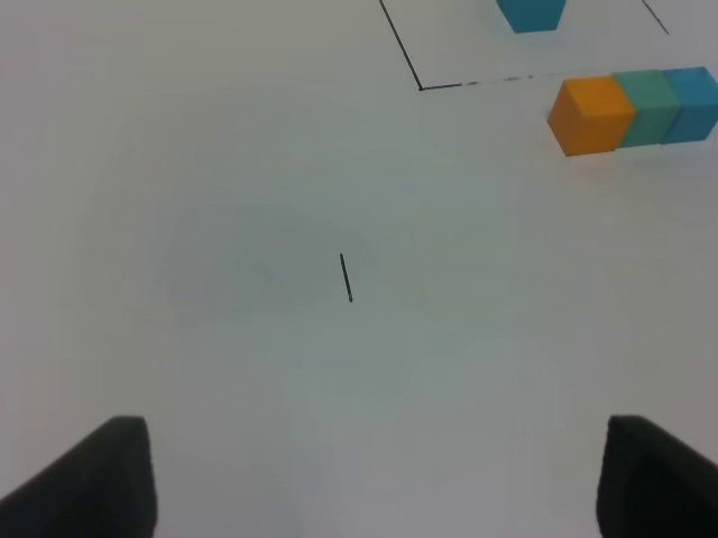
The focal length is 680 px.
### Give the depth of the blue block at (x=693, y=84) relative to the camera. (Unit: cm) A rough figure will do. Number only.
51

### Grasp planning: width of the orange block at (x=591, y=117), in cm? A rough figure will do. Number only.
6

